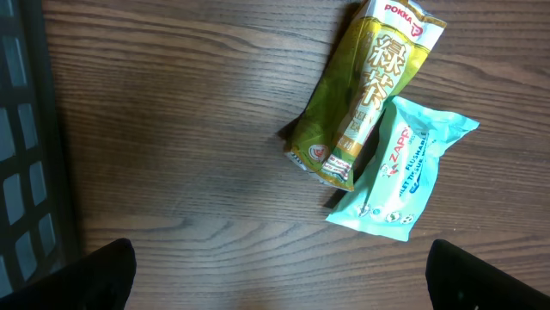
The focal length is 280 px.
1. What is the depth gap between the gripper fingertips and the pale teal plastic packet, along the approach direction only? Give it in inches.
4.8
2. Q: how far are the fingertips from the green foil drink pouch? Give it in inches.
4.7
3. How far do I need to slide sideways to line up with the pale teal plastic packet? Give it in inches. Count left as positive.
-4.0
